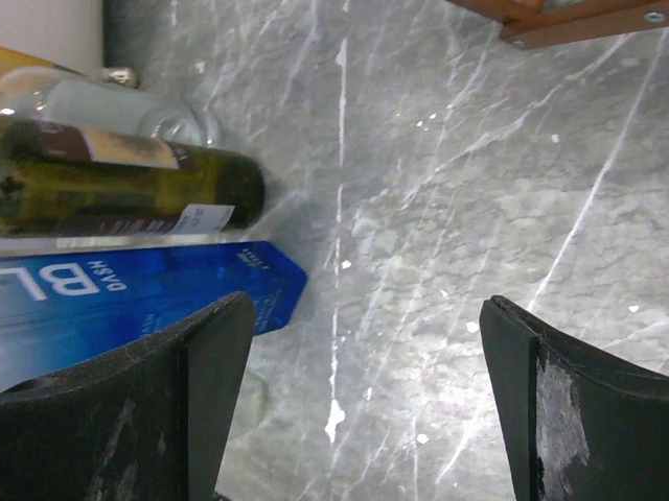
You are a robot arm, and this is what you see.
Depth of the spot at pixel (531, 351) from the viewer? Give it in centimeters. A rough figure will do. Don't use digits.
nine centimetres
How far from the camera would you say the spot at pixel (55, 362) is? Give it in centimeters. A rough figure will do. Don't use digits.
twenty-five centimetres
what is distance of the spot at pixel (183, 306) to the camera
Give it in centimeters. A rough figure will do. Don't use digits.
thirty centimetres
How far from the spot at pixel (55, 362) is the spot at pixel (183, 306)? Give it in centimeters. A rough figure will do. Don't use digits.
seven centimetres
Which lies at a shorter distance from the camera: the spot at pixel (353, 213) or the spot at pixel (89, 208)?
the spot at pixel (89, 208)
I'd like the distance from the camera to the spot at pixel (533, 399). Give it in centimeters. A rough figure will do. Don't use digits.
nine centimetres
